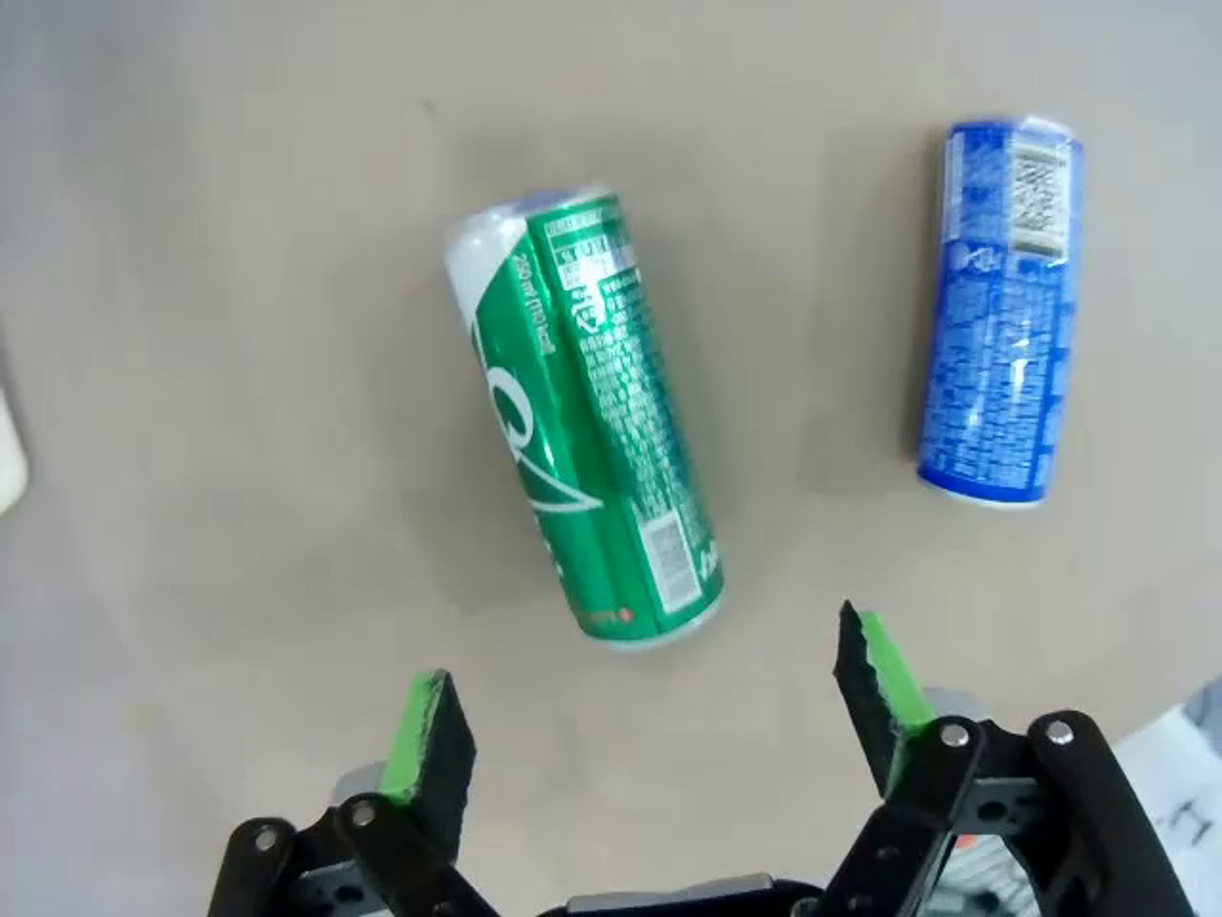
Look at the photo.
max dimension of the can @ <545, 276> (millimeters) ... 136
